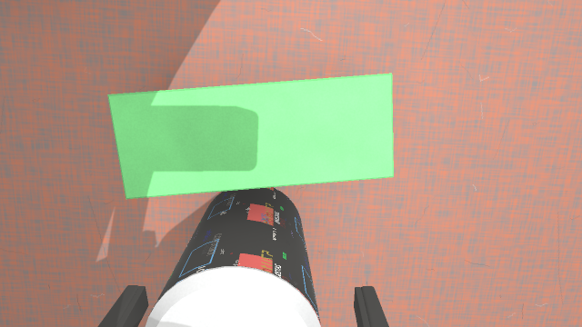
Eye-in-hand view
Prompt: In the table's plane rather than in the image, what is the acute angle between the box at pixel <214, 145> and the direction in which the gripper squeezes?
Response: 4°.

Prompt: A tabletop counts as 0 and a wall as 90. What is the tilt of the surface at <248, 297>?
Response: 0°.

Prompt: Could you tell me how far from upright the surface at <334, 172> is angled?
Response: 90°.

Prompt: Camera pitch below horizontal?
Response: 78°.

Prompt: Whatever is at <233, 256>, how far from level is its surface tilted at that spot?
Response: 90°.

